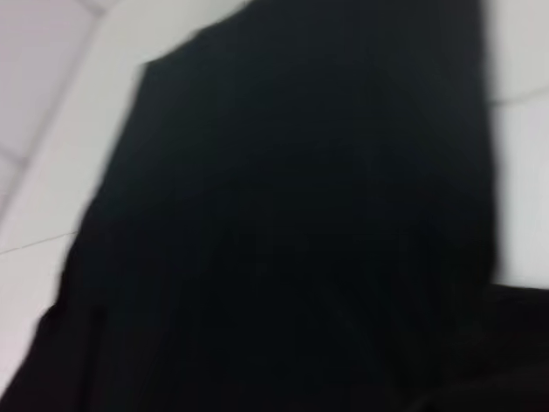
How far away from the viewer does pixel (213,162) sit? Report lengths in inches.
The estimated depth of pixel (213,162) from the camera is 21.8 in.
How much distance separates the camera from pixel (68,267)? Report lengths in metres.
Pixel (68,267) has a depth from the camera of 0.633 m.
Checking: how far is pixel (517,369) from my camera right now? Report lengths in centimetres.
The range from the camera to pixel (517,369) is 26.9 cm.
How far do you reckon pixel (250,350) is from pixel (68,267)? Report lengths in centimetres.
The actual distance between pixel (250,350) and pixel (68,267) is close to 33.6 cm.
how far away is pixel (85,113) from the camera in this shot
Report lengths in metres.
Seen from the camera, pixel (85,113) lies at a depth of 0.894 m.
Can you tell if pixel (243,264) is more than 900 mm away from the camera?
no
